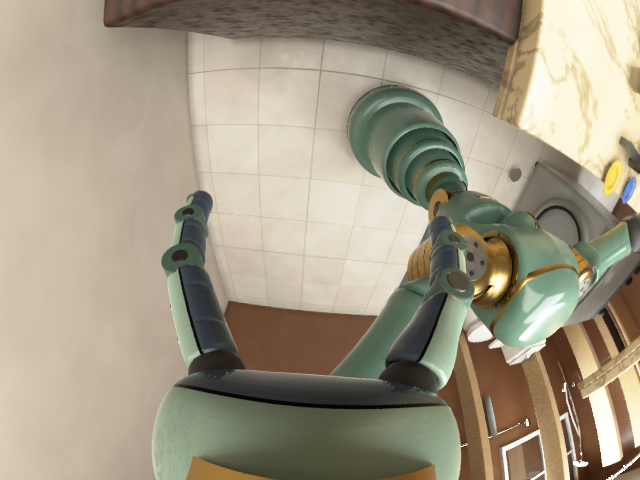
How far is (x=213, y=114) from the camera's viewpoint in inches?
42.81

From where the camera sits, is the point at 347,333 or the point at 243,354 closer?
the point at 243,354

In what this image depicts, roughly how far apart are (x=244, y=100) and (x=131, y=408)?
1.59 meters

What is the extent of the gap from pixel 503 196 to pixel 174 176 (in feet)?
6.65

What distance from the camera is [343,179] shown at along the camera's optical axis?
1330mm

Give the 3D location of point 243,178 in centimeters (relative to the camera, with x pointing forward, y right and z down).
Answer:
(134.3, -45.1, -36.2)

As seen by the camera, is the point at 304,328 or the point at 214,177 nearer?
the point at 214,177

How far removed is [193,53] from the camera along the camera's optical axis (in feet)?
2.80

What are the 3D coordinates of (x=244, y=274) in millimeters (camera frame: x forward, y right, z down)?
(1895, -617, 282)

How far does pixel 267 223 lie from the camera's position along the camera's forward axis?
1.55 m

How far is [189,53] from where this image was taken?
2.791 feet

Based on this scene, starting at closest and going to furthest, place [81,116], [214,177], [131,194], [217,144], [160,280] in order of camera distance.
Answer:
[81,116] < [131,194] < [160,280] < [217,144] < [214,177]

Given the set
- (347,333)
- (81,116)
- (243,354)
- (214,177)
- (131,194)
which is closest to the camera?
(81,116)

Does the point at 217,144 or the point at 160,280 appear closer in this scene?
the point at 160,280

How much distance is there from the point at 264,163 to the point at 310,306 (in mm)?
1362

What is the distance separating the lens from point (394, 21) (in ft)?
1.22

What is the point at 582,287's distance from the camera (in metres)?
0.26

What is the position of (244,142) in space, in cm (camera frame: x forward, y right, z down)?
(119.9, -41.1, -53.1)

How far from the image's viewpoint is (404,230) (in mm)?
1542

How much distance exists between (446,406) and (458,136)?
1436 mm

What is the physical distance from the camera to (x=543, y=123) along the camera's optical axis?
0.27 metres

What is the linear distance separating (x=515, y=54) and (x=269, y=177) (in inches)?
50.13

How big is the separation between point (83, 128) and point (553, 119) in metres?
1.19
